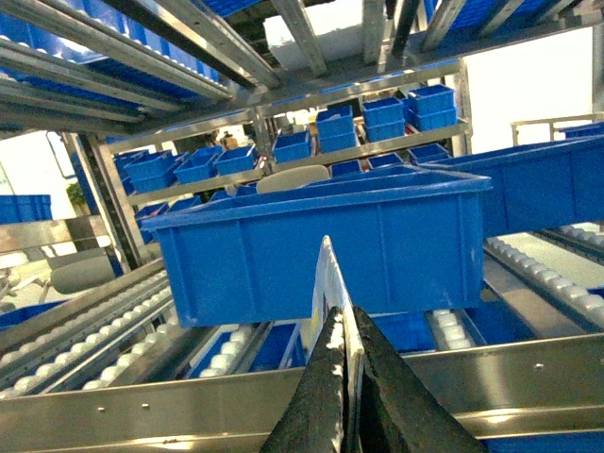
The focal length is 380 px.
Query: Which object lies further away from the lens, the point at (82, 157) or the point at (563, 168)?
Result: The point at (82, 157)
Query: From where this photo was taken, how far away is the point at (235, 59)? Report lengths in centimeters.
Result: 87.6 centimeters
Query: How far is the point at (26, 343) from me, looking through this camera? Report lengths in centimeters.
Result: 76.0 centimeters
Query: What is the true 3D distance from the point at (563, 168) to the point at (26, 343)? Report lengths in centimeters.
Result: 113.3 centimeters
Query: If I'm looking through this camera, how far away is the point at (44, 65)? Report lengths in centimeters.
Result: 71.9 centimeters
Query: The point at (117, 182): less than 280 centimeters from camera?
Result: Yes
